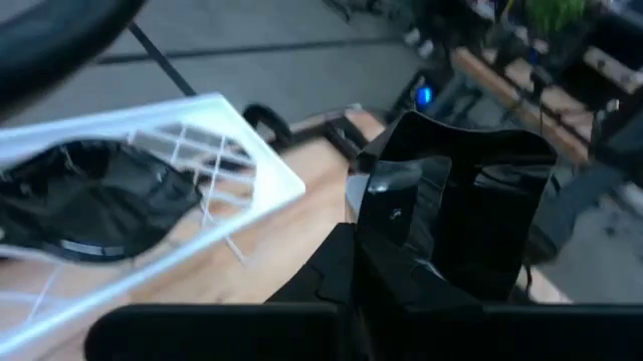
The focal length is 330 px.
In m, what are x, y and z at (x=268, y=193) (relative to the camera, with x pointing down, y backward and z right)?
(0.008, -0.288, -0.048)

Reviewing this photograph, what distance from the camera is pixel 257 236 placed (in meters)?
0.42

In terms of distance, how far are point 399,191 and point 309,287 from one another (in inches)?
3.02

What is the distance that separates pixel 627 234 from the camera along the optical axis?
309.7 cm

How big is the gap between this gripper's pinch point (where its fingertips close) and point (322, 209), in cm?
39.5

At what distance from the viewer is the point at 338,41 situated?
3247mm

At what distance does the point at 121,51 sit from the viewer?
1849 mm

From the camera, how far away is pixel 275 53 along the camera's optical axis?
257.8 cm

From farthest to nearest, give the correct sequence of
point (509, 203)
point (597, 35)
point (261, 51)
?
point (261, 51) → point (597, 35) → point (509, 203)

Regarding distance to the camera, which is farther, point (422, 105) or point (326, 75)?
point (326, 75)

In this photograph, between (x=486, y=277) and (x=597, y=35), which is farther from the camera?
(x=597, y=35)

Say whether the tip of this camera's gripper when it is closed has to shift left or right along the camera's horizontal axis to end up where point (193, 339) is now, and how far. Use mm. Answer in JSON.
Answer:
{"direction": "left", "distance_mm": 25}

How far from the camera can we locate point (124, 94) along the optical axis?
1.66 metres

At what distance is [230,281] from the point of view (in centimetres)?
37.3

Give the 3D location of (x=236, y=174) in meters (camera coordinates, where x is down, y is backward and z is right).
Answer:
(-0.008, -0.290, -0.077)

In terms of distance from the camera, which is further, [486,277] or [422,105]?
[422,105]

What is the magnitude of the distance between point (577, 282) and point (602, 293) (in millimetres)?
235

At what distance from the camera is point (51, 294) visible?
303mm

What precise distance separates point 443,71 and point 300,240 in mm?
2298

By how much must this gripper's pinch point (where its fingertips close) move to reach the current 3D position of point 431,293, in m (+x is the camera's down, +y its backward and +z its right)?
(0.002, 0.048, 0.010)

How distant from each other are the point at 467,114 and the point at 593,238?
1599 millimetres

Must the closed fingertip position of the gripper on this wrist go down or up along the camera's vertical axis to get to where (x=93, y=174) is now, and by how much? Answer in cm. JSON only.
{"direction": "up", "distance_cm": 2.5}

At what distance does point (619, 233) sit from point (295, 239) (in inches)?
152.45

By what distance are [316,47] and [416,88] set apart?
1.13 m

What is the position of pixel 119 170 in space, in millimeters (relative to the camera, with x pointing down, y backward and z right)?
(-8, -209, -132)

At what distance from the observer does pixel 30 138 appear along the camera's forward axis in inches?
8.69

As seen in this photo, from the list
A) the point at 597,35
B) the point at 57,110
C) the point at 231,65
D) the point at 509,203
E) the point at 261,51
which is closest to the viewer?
the point at 509,203
